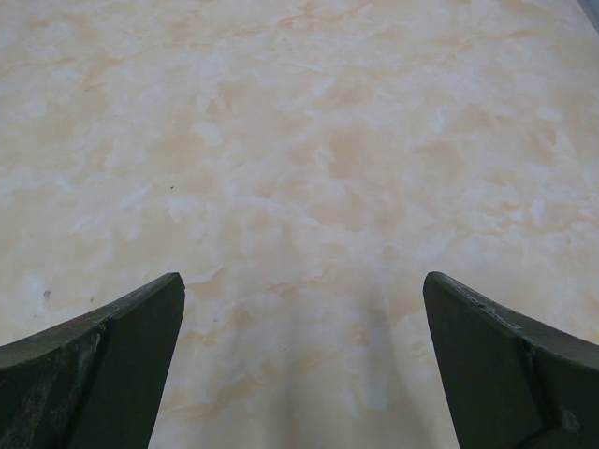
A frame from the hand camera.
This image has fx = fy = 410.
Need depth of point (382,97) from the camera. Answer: Approx. 28 centimetres
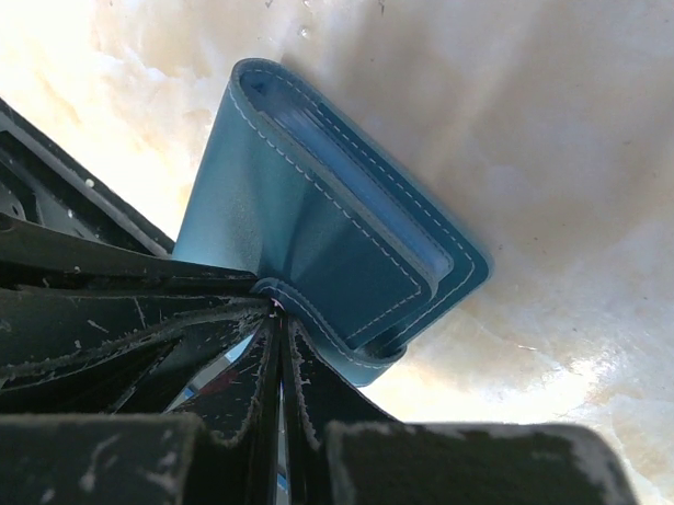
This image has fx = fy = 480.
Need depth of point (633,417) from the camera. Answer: Approx. 11 centimetres
